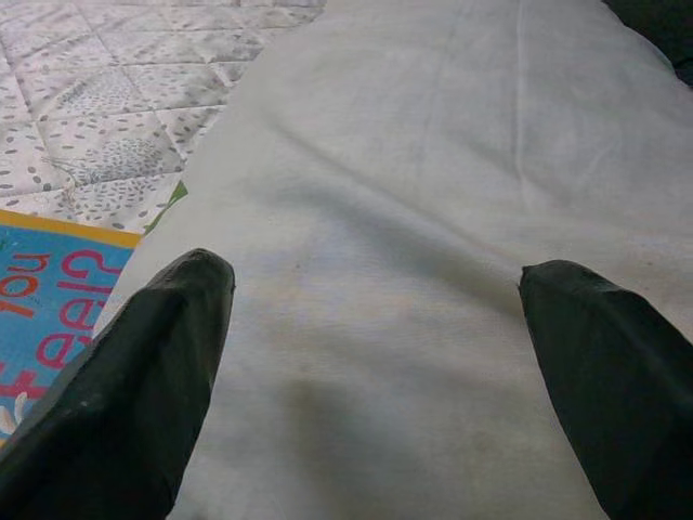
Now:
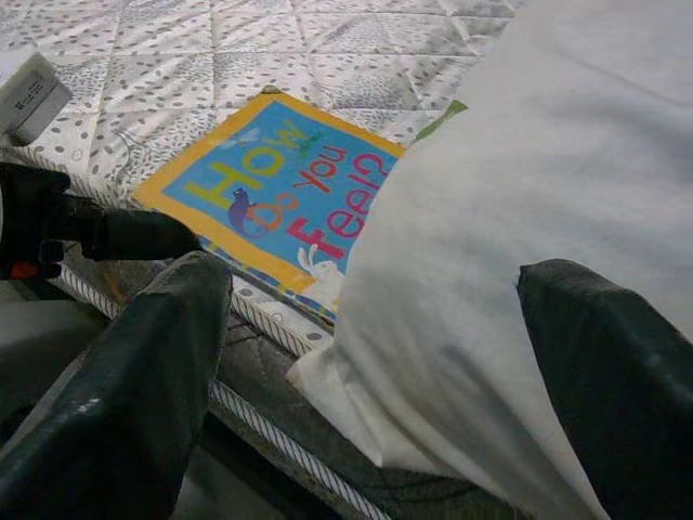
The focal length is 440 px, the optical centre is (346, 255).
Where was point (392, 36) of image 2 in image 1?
[144, 90]
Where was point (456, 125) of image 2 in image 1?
[175, 215]
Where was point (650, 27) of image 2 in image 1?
[350, 90]
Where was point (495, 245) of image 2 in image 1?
[221, 376]
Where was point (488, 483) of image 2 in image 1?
out of view
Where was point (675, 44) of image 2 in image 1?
[370, 109]
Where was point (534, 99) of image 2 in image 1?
[248, 180]
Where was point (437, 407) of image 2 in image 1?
out of view
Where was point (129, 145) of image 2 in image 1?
out of view
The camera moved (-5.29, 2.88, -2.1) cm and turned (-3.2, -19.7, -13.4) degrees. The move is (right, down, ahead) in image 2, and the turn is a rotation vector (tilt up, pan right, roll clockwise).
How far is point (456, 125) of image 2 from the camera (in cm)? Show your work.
In image 1: (175, 215)
Lens distortion: small
With the camera's turn undone = (175, 215) rotated by (3.2, 19.7, 13.4) degrees = (348, 174)
Disparity in x = 348 - 456 = -108 px
Pixels from centre = 348 - 346 = 2 px
Depth = (focal length * move right - pixels from centre * move ahead) / disparity = (440 * (-5.29) - 2 * (-2.1)) / (-108) = (-2327.6 - (-4.2)) / (-108) = -2323.4 / (-108) = 21.5 cm
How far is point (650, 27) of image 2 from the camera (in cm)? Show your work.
In image 1: (350, 90)
Lens distortion: small
With the camera's turn undone = (350, 90) rotated by (3.2, 19.7, 13.4) degrees = (556, 71)
Disparity in x = 556 - 650 = -94 px
Pixels from centre = 556 - 346 = 210 px
Depth = (focal length * move right - pixels from centre * move ahead) / disparity = (440 * (-5.29) - 210 * (-2.1)) / (-94) = (-2327.6 - (-441)) / (-94) = -1886.6 / (-94) = 20.1 cm
